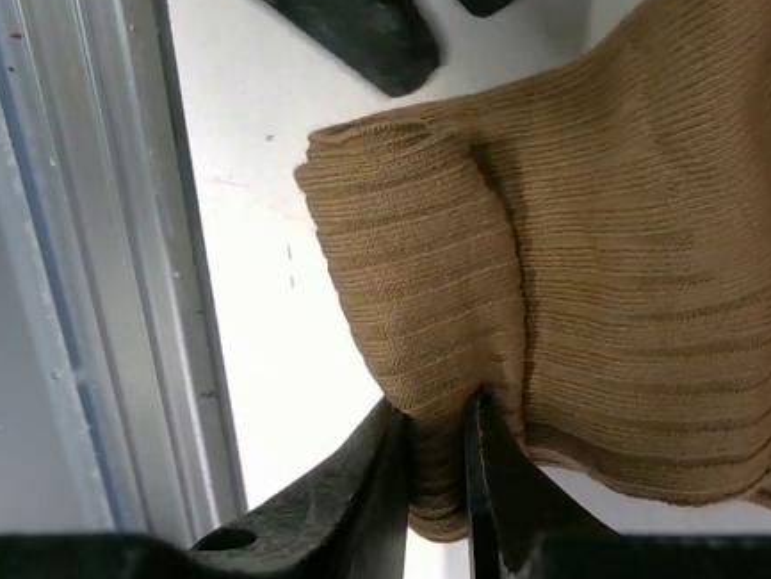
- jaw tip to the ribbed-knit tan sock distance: 3 inches
